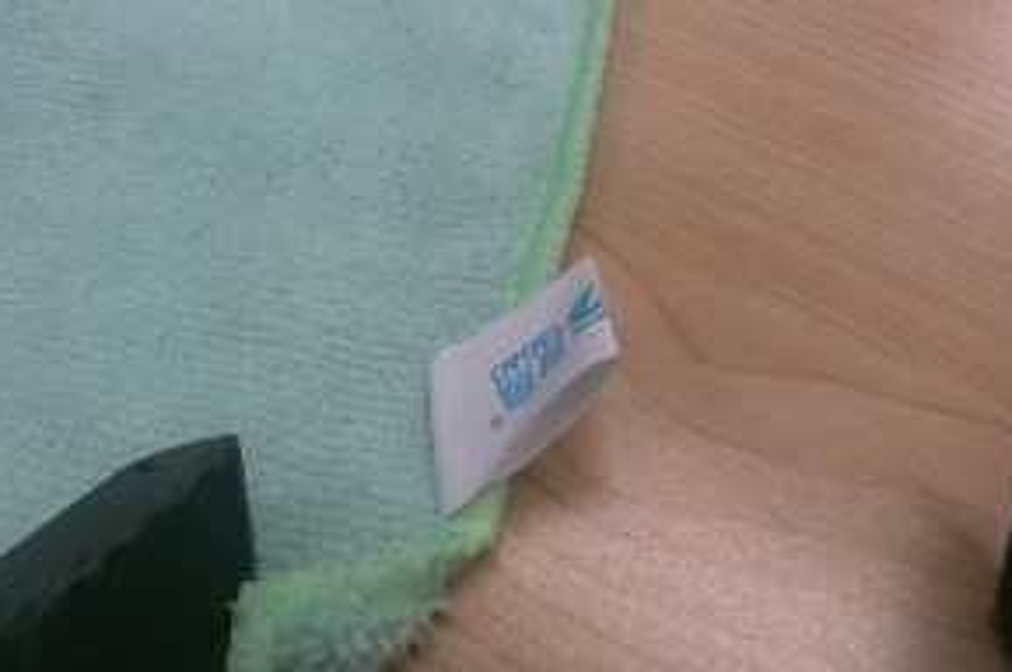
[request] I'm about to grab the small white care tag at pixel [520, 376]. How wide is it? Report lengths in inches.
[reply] To grasp the small white care tag at pixel [520, 376], the gripper must open about 0.6in.
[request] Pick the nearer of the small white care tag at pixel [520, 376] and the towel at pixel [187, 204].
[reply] Measured from the camera, the closer of the small white care tag at pixel [520, 376] and the towel at pixel [187, 204] is the small white care tag.
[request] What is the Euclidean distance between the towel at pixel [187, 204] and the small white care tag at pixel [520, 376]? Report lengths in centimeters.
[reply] Taking depth into account, the towel at pixel [187, 204] and the small white care tag at pixel [520, 376] are 7.1cm apart.
